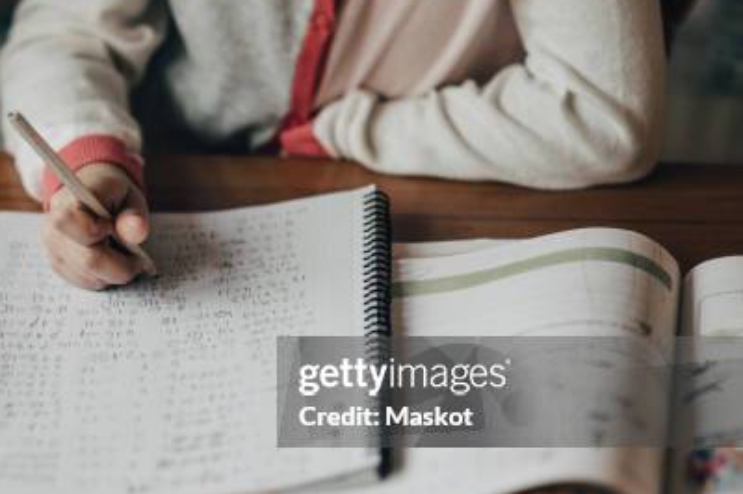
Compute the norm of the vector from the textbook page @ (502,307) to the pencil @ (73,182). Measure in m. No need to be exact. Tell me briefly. Estimated: 0.23 m.
